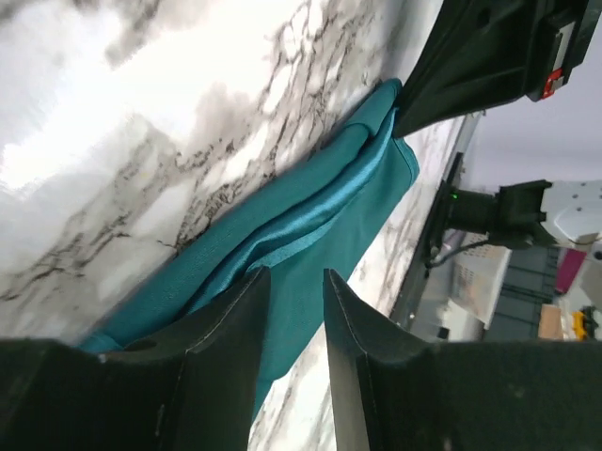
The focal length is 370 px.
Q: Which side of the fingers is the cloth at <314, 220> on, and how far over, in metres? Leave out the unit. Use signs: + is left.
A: -0.012
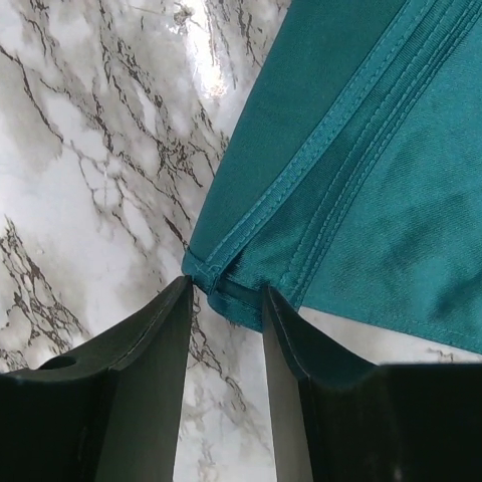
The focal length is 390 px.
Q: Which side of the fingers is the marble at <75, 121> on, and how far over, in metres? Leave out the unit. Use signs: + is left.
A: 0.064
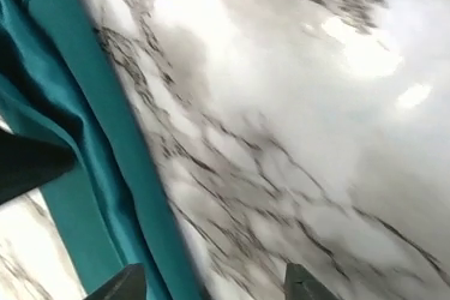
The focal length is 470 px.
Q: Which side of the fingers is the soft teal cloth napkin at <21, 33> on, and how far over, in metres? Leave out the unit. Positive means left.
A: 0.075
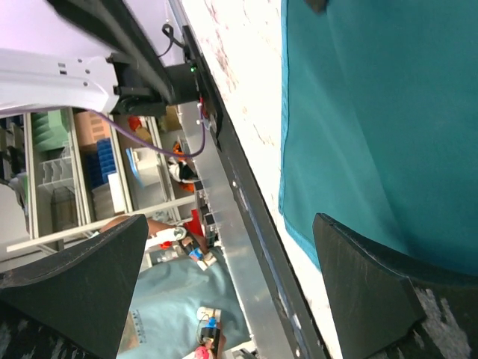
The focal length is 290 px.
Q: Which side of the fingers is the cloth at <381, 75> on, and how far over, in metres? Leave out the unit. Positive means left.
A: -0.065
